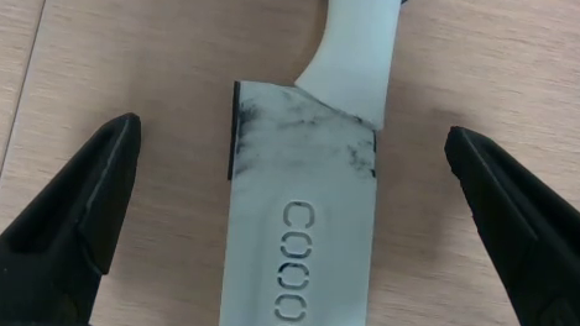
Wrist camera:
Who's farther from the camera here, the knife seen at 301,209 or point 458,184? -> point 458,184
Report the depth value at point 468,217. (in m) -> 0.142 m
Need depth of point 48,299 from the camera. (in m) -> 0.069 m
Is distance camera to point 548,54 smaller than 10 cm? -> no
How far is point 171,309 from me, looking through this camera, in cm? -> 12.6 cm
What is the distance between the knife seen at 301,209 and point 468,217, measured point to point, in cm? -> 6.1 cm
